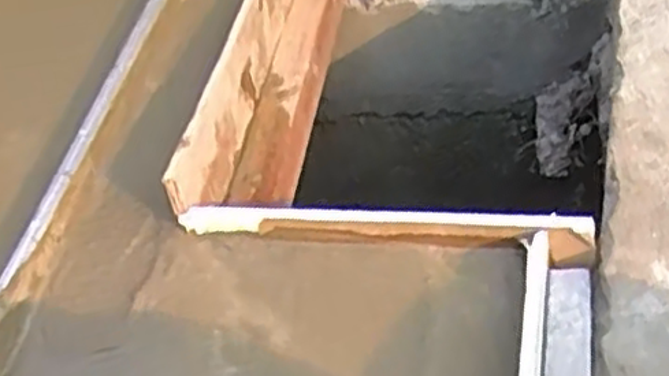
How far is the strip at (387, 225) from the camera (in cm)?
65.1
